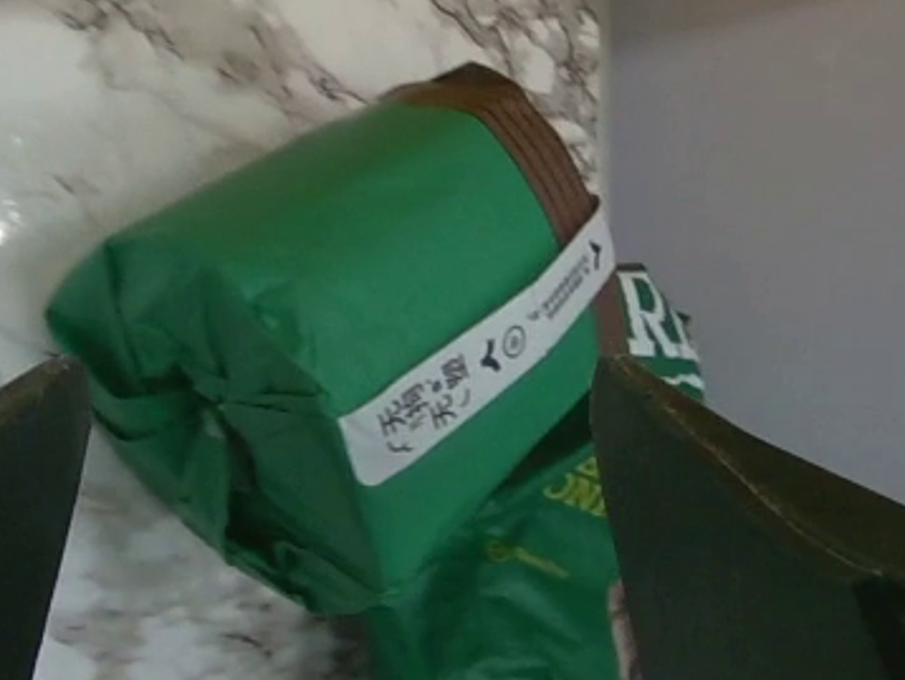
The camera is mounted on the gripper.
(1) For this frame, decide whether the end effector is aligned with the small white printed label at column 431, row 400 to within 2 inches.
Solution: No
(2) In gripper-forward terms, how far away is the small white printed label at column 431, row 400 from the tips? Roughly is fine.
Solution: Roughly 0.04 metres
